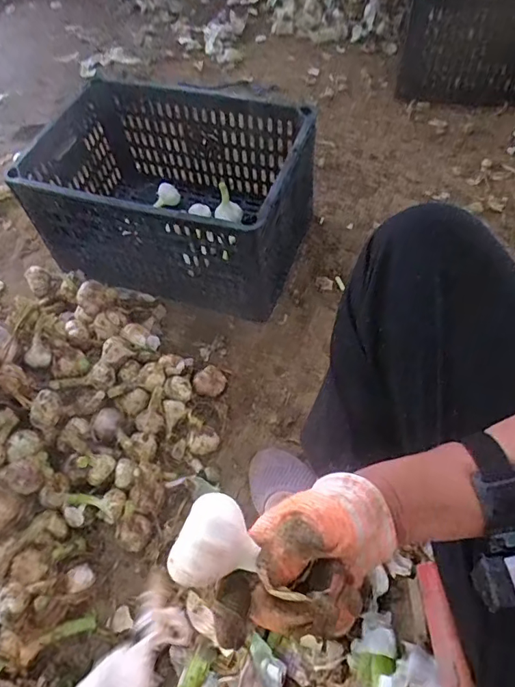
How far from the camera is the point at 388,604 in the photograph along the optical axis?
58.4cm

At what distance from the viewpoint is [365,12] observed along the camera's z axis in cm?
128.8

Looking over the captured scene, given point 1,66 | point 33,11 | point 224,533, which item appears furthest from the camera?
point 33,11

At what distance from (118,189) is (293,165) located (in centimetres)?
45.1

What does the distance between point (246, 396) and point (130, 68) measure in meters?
1.05

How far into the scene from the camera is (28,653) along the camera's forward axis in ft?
1.85

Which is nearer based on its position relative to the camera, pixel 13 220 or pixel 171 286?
pixel 171 286

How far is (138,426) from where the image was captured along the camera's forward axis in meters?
0.74

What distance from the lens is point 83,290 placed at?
0.82m

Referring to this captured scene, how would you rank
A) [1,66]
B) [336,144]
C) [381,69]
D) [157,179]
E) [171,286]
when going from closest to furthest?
[171,286] < [157,179] < [336,144] < [381,69] < [1,66]

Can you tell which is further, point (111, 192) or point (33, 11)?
point (33, 11)

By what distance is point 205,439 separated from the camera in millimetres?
707

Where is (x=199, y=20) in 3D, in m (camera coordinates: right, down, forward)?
(-0.177, -0.984, 1.473)

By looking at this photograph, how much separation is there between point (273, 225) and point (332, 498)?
21.44 inches

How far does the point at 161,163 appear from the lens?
0.99m

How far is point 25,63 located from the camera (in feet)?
4.56

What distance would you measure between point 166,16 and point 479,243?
148.0 centimetres

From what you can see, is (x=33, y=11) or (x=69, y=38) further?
(x=33, y=11)

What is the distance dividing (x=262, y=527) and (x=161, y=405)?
0.45 meters

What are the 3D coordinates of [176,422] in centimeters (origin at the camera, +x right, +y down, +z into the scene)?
(-12.5, 12.1, 73.9)

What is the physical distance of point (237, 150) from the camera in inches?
35.84

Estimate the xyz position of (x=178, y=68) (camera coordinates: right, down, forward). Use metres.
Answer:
(-0.217, -0.759, 1.333)

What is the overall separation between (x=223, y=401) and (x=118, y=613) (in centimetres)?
32.8
